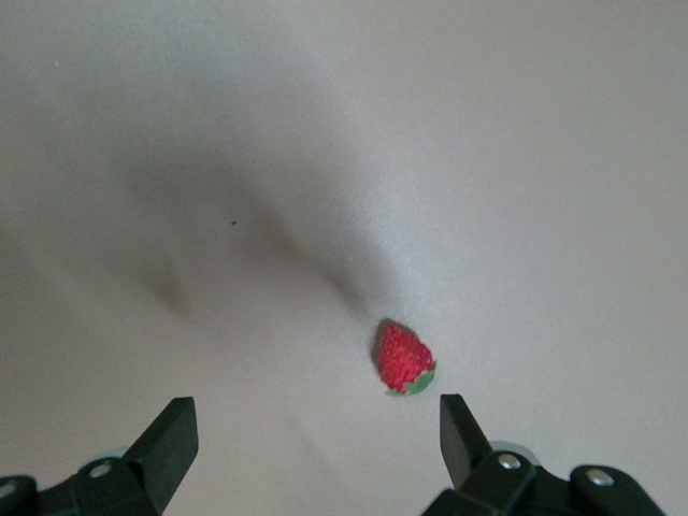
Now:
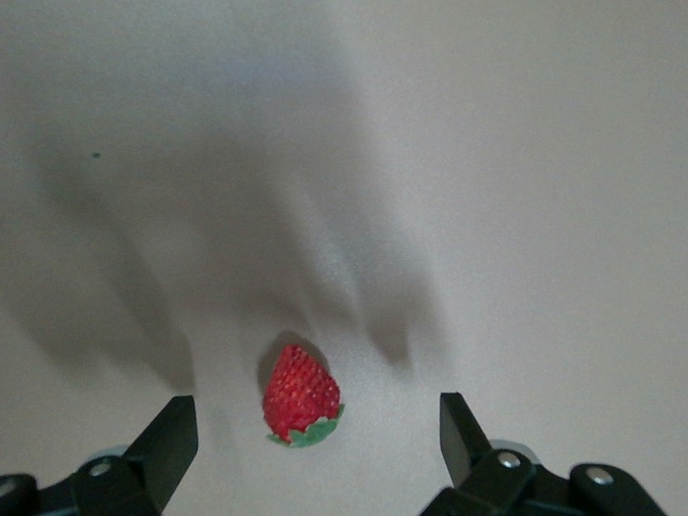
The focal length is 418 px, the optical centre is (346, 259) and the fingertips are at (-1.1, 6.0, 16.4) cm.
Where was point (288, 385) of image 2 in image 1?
[395, 353]
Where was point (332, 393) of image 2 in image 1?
[427, 354]
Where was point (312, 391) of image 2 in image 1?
[412, 355]
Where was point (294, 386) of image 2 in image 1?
[399, 353]
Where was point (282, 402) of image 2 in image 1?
[394, 365]
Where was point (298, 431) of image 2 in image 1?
[409, 383]
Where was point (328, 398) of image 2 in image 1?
[424, 358]
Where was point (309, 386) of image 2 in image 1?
[409, 351]
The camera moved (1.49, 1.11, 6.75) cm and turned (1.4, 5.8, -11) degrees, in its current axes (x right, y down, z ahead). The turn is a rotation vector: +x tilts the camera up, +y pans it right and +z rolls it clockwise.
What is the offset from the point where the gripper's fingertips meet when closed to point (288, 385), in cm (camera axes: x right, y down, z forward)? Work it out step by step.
Match in image 1: (395, 353)
Lens distortion: small
Without the rotation = (395, 353) rotated by (-1.4, -5.8, 11) degrees = (333, 367)
Parallax in x = 333 - 288 = 45 px
Pixels from centre = 333 - 346 = -13 px
Depth = (focal length * move right - pixels from centre * move ahead) / parallax = (418 * 1.49 - (-13) * 6.75) / 45 = (622.82 - (-87.75)) / 45 = 710.57 / 45 = 15.8 cm
Right of the camera = (x - centre x) * depth / focal length = (288 - 346) * 15.8 / 418 = -2.2 cm
Down from the camera = (y - centre y) * depth / focal length = (385 - 259) * 15.8 / 418 = 4.8 cm
Offset = (right, down, depth) - fingertips = (-2.2, 4.8, 15.8) - (-1.1, 6.0, 16.4) = (-1.1, -1.2, -0.6) cm
Between the fingers? maybe
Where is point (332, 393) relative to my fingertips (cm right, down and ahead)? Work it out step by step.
Match in image 1: (427, 354)
Lens distortion: small
Without the rotation = (427, 354) rotated by (-1.4, -5.8, 11) degrees = (364, 373)
Parallax in x = 364 - 332 = 32 px
Pixels from centre = 364 - 346 = 18 px
Depth = (focal length * move right - pixels from centre * move ahead) / parallax = (418 * 1.49 - 18 * 6.75) / 32 = (622.82 - 121.5) / 32 = 501.32 / 32 = 15.7 cm
Right of the camera = (x - centre x) * depth / focal length = (332 - 346) * 15.7 / 418 = -0.5 cm
Down from the camera = (y - centre y) * depth / focal length = (393 - 259) * 15.7 / 418 = 5.0 cm
Offset = (right, down, depth) - fingertips = (-0.5, 5.0, 15.7) - (-1.1, 6.0, 16.4) = (0.6, -1.0, -0.7) cm
Between the fingers? yes
